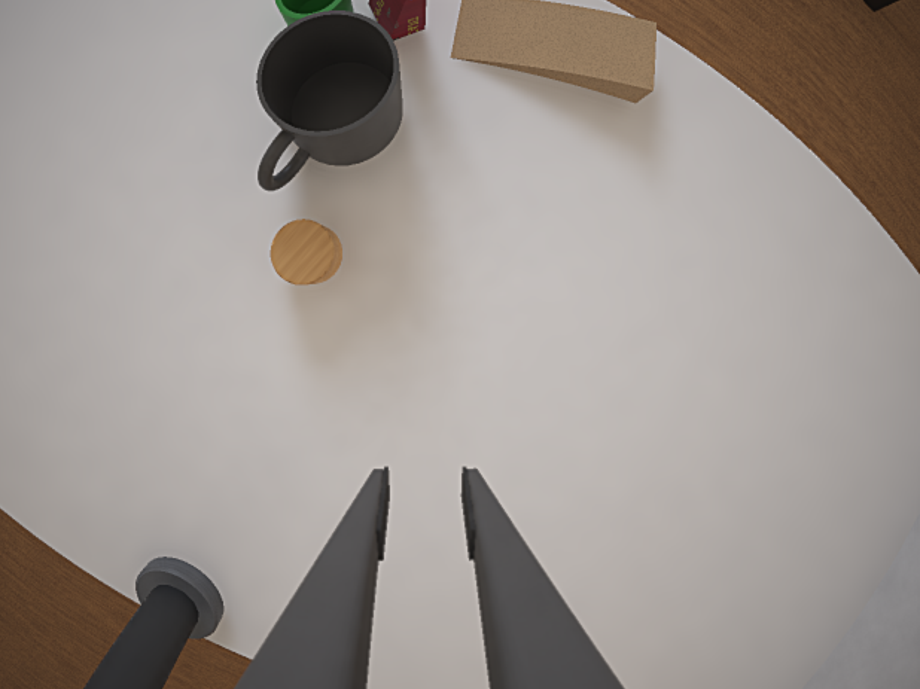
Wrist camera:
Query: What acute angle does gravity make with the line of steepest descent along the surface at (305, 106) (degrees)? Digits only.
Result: 90
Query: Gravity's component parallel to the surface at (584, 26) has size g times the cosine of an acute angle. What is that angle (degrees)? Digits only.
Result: 78
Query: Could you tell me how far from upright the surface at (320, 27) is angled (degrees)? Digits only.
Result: 0
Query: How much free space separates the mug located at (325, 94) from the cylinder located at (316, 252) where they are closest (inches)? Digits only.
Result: 0.9
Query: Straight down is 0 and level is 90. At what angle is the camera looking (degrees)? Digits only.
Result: 10
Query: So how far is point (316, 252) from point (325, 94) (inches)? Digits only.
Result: 4.9
